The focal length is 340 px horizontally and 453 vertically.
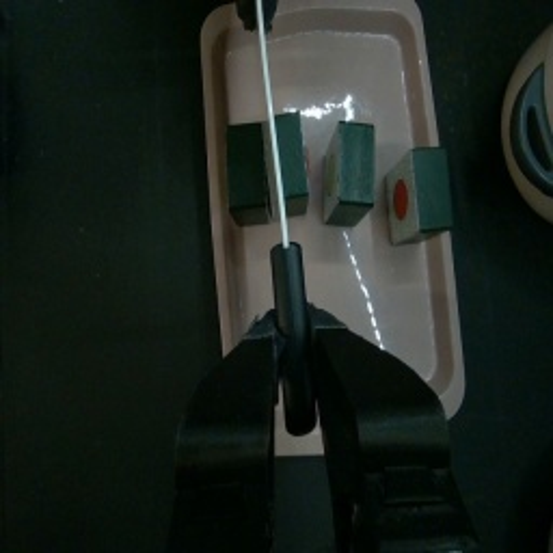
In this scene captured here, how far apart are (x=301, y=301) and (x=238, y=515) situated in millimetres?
59

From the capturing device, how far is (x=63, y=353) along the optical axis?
23.1 cm

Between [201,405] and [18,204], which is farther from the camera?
[18,204]

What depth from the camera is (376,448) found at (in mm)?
72

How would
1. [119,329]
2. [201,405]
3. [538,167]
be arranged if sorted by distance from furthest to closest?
1. [119,329]
2. [538,167]
3. [201,405]

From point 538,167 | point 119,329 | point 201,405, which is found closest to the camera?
point 201,405

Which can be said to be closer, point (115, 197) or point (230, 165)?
point (230, 165)

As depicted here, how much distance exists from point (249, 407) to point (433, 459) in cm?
4.1

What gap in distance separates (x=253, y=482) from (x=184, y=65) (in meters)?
0.250

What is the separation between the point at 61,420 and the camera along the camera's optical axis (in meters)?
0.226

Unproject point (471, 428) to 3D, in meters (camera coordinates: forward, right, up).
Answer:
(0.233, 0.136, -0.079)

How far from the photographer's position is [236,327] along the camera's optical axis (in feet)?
0.758

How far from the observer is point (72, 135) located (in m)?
0.249

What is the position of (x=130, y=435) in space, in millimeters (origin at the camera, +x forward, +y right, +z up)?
(226, -97, -80)

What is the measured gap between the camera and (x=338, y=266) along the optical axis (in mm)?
243

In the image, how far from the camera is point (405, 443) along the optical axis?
72 mm

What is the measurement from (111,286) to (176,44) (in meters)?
0.146

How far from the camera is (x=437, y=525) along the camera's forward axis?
0.066 metres

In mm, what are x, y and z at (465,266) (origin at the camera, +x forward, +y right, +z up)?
(246, 139, 6)

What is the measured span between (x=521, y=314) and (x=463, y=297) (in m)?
0.044

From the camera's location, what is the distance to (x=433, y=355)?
0.237 metres

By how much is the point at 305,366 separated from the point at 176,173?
177 mm

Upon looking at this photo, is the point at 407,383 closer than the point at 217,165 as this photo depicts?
Yes
